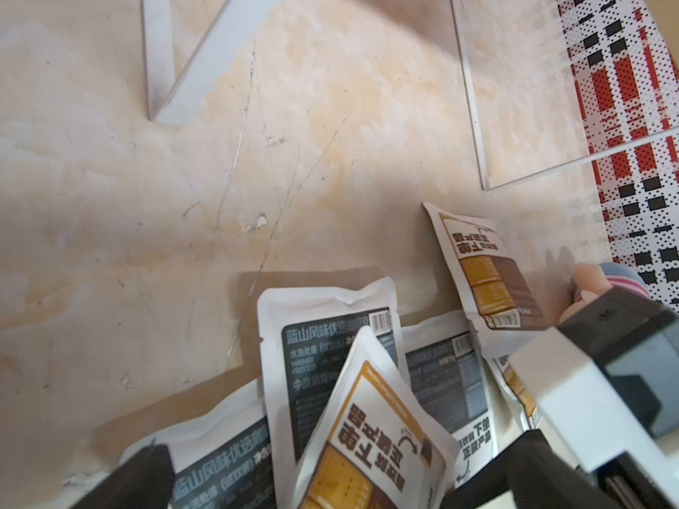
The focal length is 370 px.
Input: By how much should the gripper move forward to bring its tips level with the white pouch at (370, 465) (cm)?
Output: Along the gripper's pointing direction, the white pouch at (370, 465) lies ahead of the fingertips by 4.2 centimetres.
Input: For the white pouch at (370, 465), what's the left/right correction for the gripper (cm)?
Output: The left/right gap between the gripper fingers and the white pouch at (370, 465) measures 1.3 centimetres right.
